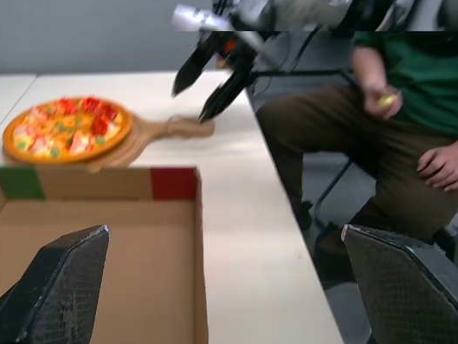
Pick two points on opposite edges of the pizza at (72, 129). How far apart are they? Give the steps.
Real size ≈ 16.1 cm
Edge pixels: (4, 134), (130, 126)
Apparent size = sqrt((130 - 4)^2 + (134 - 126)^2) = 126 px
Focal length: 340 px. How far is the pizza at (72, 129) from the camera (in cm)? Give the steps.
Depth = focal length * real size / apparent size = 340 * 16.1 / 126 = 43.4 cm
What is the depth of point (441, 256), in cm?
7.2
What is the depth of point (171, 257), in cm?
31.1
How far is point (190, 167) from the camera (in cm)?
34.1
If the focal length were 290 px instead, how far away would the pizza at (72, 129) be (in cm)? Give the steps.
Depth = focal length * real size / apparent size = 290 * 16.1 / 126 = 37.1 cm
